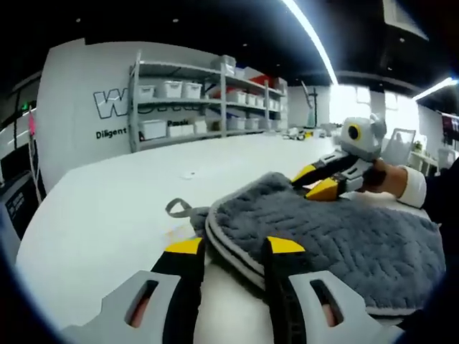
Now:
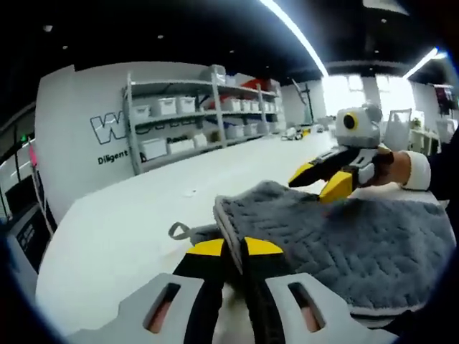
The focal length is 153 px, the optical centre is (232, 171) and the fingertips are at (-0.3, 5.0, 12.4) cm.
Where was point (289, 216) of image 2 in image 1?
[295, 208]
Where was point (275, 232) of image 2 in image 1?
[282, 225]
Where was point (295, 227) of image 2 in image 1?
[301, 219]
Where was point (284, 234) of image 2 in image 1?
[291, 227]
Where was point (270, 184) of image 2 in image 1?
[277, 176]
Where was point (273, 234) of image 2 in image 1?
[280, 228]
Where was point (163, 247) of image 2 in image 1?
[159, 226]
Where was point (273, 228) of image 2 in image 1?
[280, 221]
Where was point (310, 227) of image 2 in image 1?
[316, 221]
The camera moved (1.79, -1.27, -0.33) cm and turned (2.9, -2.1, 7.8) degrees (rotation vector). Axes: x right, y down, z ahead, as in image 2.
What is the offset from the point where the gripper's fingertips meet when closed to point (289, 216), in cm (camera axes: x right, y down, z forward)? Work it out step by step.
In image 1: (295, 208)
Lens distortion: too large to triangulate
Depth ≈ 16.7 cm
Right of the camera ≈ 6.8 cm
Down from the camera ≈ 5.3 cm
From the fingertips = (right, down, depth) − fingertips = (6.8, 5.3, 16.7) − (-0.3, 5.0, 12.4) = (7.1, 0.3, 4.3) cm
Between the fingers? no
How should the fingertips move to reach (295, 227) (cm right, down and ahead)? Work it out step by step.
In image 1: (301, 219)
Lens distortion: too large to triangulate
Depth ≈ 14.6 cm
Right of the camera ≈ 6.7 cm
Down from the camera ≈ 6.0 cm
From the fingertips = (right, down, depth) − fingertips = (6.7, 6.0, 14.6) − (-0.3, 5.0, 12.4) = (7.0, 1.0, 2.2) cm
Between the fingers? no
